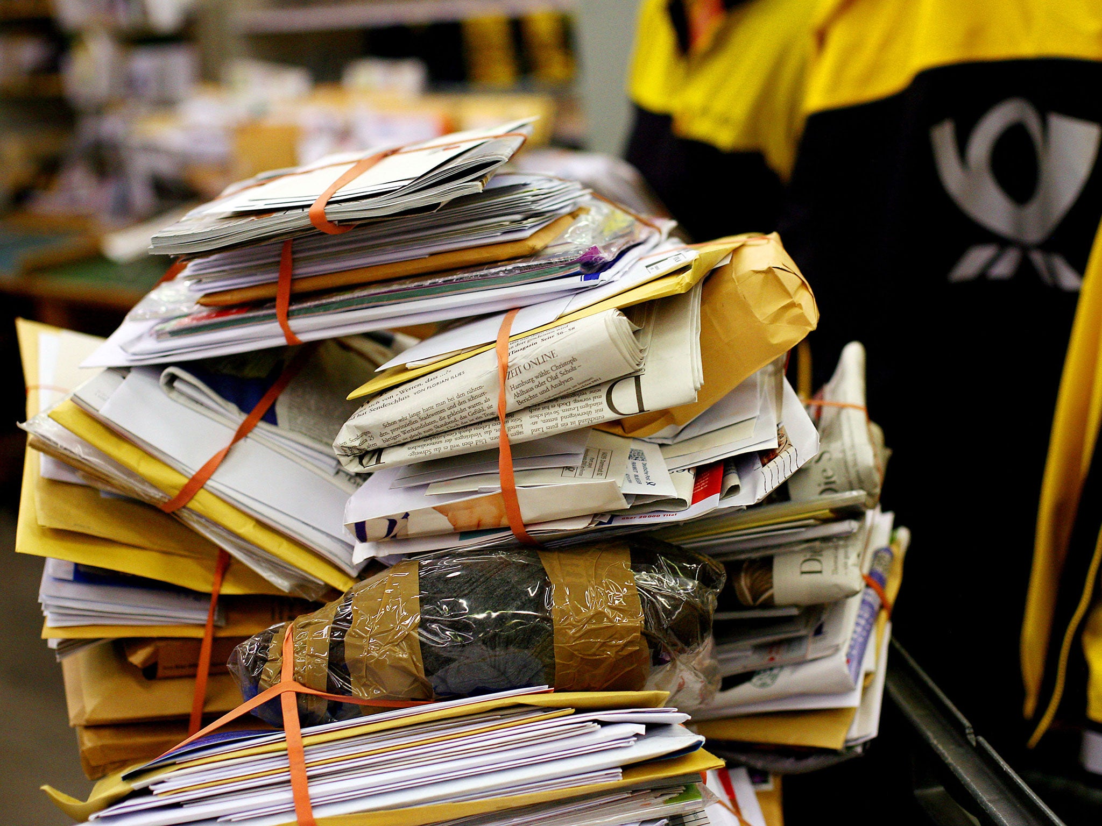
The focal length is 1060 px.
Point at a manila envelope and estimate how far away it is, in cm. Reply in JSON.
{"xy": [110, 519], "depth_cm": 85.5}
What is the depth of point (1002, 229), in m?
1.154
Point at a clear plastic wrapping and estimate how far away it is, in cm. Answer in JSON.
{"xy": [502, 630], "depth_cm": 73.3}
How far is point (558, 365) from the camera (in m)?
0.735
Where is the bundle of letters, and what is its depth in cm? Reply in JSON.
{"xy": [805, 597], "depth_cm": 82.7}
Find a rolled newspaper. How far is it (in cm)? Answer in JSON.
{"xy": [478, 382], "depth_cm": 75.6}
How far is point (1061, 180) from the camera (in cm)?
109.0
